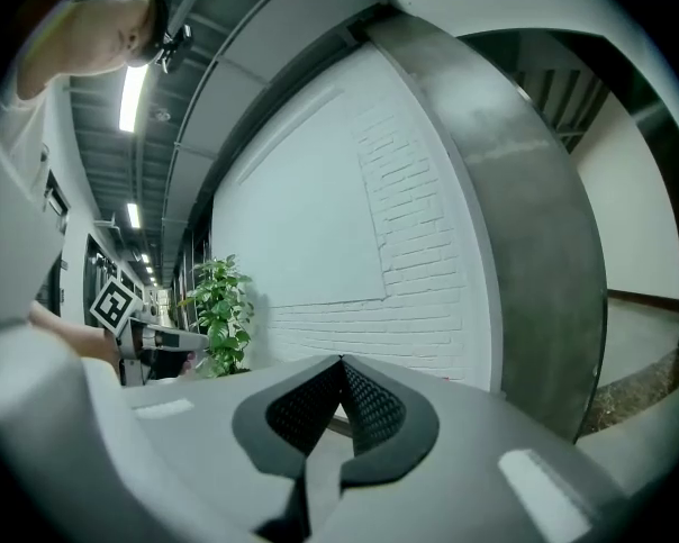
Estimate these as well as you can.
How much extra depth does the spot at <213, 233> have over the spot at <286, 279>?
approximately 135.5 cm
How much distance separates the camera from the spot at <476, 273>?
approximately 57.8 cm
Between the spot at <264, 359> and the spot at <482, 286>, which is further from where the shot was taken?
the spot at <264, 359>
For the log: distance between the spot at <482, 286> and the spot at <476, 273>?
approximately 5.7 cm
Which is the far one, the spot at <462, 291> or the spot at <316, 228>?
the spot at <316, 228>
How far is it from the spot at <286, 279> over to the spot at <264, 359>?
approximately 96.2 cm
